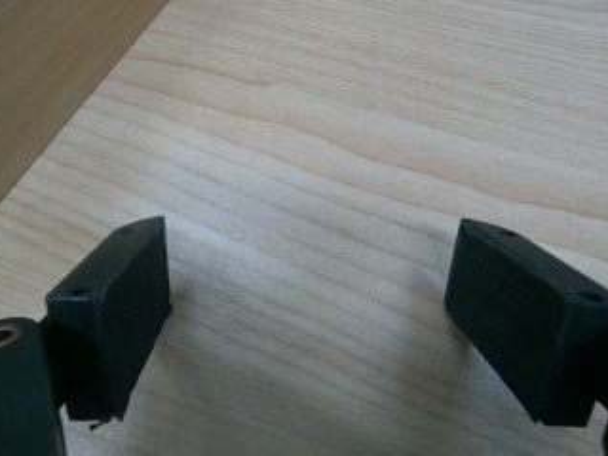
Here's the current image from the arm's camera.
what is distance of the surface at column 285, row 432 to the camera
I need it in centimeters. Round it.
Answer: 9 centimeters.
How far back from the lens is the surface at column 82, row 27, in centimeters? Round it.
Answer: 12 centimeters.
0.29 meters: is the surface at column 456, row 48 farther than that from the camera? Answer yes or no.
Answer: No.
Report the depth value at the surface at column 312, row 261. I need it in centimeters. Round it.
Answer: 11 centimeters.
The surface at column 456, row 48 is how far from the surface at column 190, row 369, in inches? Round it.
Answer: 6 inches.
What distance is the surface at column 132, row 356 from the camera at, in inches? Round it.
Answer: 3 inches.
